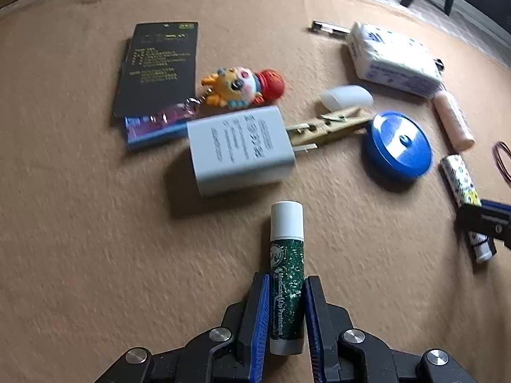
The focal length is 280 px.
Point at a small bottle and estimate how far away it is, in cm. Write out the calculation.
Location: (286, 214)
Edge pixels: (271, 278), (304, 278)
Size in pixels = 304 − 271 = 33 px
Real size ≈ 1.5 cm
Distance from the camera = focal length × real size / size in pixels = 280 × 1.5 / 33 = 12.7 cm
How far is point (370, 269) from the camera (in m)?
0.145
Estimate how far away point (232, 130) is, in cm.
12.5
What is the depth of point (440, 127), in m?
0.201
